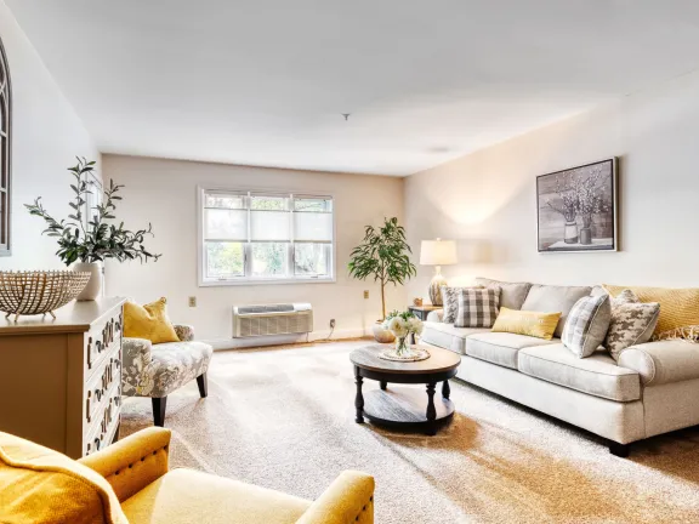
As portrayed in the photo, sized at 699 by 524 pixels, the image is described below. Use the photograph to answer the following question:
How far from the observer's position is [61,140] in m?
3.12

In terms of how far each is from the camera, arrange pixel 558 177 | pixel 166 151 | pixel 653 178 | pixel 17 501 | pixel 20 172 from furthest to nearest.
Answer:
pixel 166 151
pixel 558 177
pixel 653 178
pixel 20 172
pixel 17 501

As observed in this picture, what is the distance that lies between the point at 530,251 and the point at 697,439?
6.74ft

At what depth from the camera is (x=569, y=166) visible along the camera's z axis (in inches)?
157

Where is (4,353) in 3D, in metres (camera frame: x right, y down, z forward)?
(-1.03, 0.27, 1.29)

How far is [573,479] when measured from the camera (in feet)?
7.41

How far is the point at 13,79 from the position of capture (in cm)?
221

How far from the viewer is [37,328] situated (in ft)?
4.27

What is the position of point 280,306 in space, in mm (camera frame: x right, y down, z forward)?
(-909, 584, 5781)

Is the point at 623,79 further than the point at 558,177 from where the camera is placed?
No

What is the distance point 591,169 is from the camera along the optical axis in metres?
3.77

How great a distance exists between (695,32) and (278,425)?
3486mm

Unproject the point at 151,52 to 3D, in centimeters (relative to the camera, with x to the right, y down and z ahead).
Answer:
(-121, -128, 266)

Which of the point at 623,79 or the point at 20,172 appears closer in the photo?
the point at 20,172

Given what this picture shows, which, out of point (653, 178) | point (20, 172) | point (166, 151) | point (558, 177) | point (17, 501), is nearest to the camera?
point (17, 501)

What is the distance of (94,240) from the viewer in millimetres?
2253

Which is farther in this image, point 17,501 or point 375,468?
point 375,468

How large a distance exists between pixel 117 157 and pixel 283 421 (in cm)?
383

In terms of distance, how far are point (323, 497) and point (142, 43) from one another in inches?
104

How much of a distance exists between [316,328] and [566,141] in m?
3.77

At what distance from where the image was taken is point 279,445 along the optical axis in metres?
2.67

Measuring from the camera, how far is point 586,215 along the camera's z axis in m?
3.82

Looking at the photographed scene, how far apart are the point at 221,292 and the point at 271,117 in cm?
256
